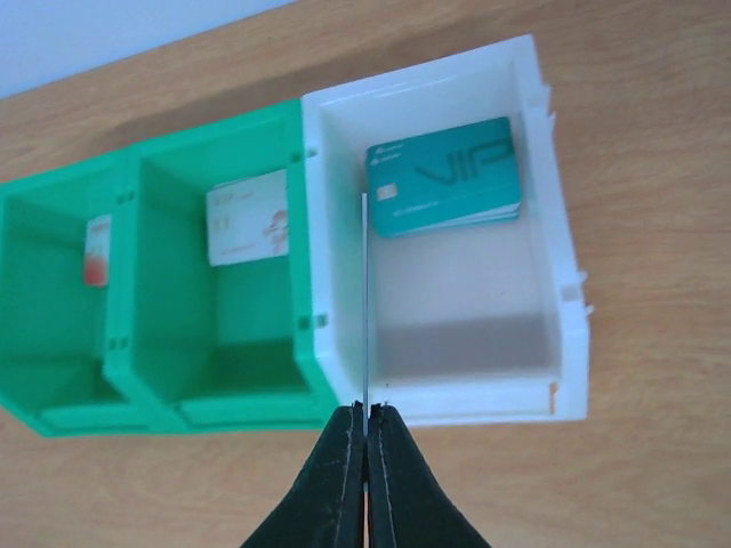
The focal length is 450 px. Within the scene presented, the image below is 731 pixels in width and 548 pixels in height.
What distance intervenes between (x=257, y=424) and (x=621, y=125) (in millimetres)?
279

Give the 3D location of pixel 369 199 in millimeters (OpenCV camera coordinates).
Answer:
(4, -44, 278)

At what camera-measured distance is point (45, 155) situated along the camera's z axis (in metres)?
0.423

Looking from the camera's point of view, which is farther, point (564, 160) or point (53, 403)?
point (53, 403)

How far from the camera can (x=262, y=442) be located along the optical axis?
0.985 feet

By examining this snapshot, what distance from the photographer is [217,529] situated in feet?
0.981

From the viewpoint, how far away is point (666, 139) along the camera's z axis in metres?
0.255

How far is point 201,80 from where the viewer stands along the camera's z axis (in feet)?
1.230

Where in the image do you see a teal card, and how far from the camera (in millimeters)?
(446, 178), 262 millimeters

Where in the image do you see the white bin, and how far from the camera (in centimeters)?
[565,297], 18.5 centimeters

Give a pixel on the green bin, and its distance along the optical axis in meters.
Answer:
[173, 411], 0.268 meters

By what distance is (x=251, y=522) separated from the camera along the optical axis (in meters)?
0.292

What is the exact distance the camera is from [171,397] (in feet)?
0.891

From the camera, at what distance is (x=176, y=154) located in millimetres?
276

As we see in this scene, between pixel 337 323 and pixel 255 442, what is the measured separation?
0.136 meters

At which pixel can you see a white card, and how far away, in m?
(247,219), 0.306 m

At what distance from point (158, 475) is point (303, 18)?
36.3 cm

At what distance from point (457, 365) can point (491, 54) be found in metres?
0.169

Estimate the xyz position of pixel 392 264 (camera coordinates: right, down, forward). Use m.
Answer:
(0.019, -0.004, 0.290)

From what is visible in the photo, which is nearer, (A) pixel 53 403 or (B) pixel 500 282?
(B) pixel 500 282

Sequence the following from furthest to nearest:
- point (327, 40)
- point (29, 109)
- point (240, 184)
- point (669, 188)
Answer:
point (29, 109)
point (327, 40)
point (240, 184)
point (669, 188)
